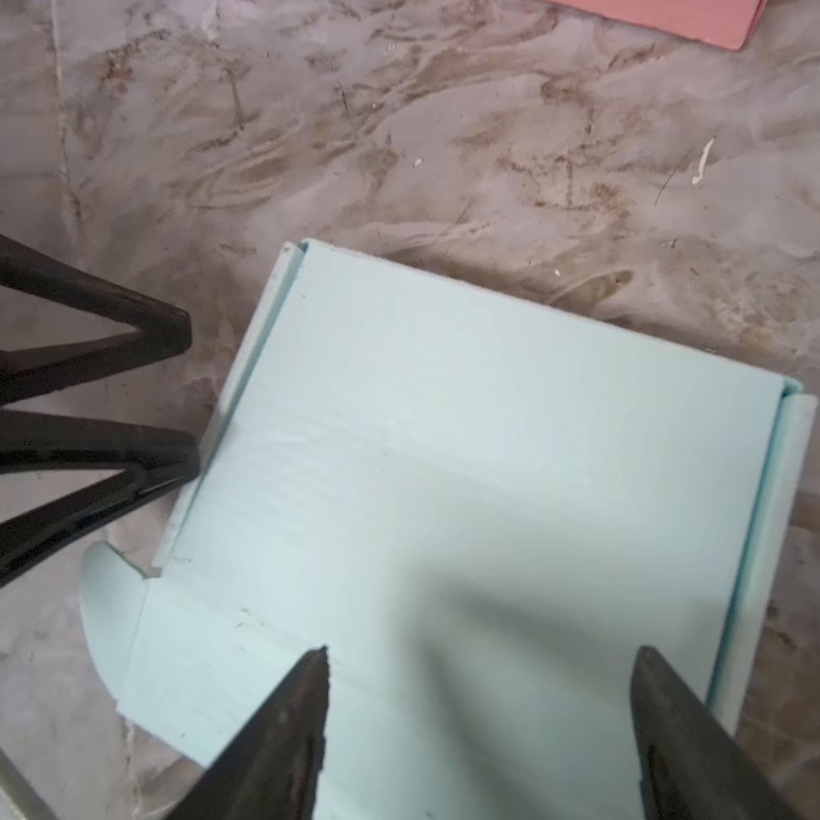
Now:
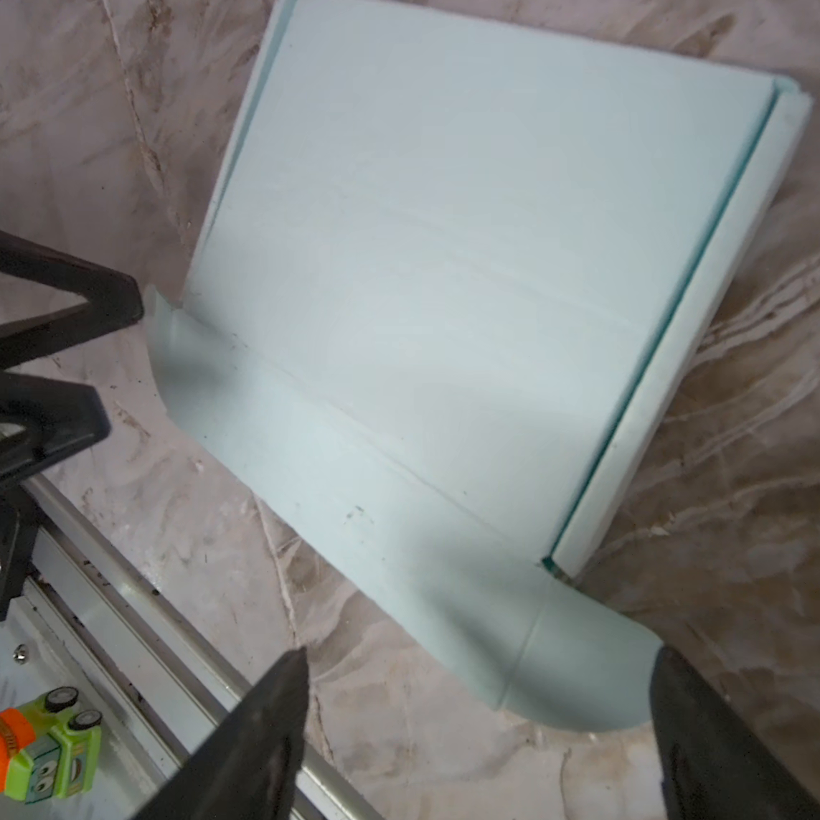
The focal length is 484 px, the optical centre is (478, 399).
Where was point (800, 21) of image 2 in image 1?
[677, 294]
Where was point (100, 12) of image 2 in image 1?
[47, 40]
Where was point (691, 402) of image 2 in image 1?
hidden
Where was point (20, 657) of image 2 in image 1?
out of view
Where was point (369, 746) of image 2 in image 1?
out of view
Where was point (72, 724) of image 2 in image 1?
out of view
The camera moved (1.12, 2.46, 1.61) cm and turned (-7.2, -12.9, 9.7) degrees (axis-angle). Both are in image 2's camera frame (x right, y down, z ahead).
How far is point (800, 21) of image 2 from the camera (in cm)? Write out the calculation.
Match in image 1: (677, 294)
Lens distortion: small, but non-square pixels can throw off triangulation
Depth ≈ 12.6 cm
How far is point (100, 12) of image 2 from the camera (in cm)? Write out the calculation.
Match in image 1: (47, 40)
Lens distortion: small, but non-square pixels can throw off triangulation
Depth ≈ 27.8 cm
